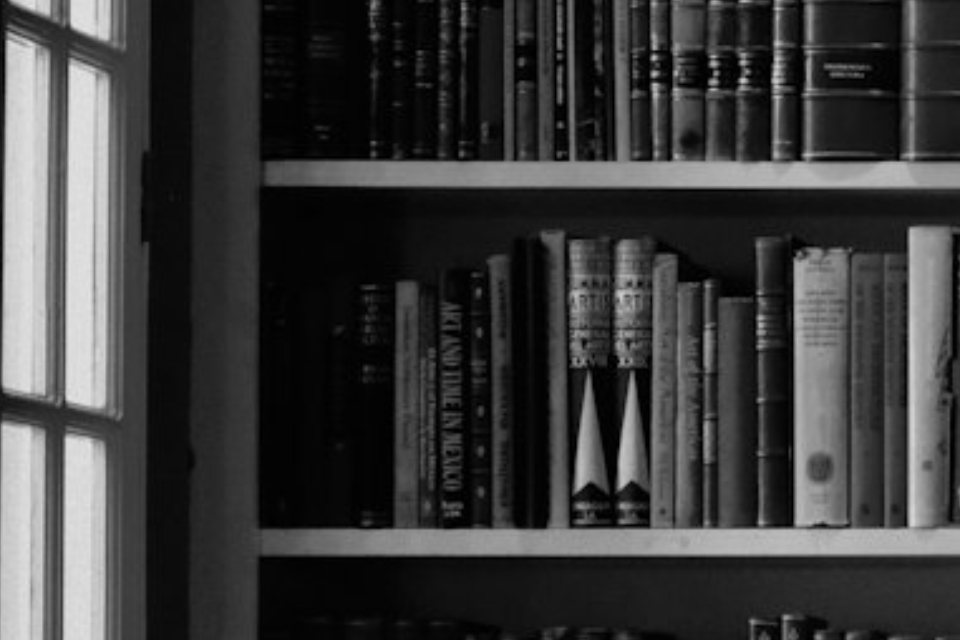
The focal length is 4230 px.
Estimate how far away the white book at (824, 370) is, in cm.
424.2
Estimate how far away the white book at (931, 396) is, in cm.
424.2
